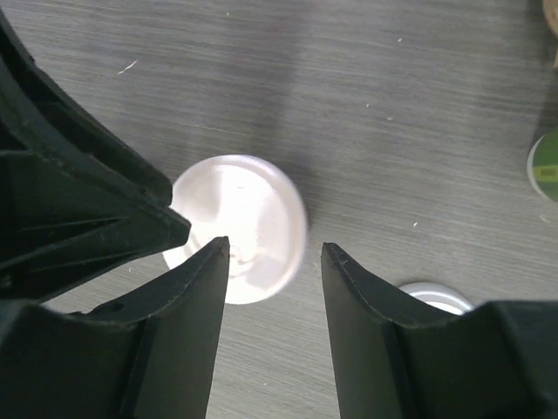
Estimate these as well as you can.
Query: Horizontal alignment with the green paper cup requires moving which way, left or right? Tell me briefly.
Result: That's right.
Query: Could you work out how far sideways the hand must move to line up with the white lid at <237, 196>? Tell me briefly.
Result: Maybe 2.1 centimetres to the left.
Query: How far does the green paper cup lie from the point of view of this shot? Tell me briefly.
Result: Around 23.3 centimetres.
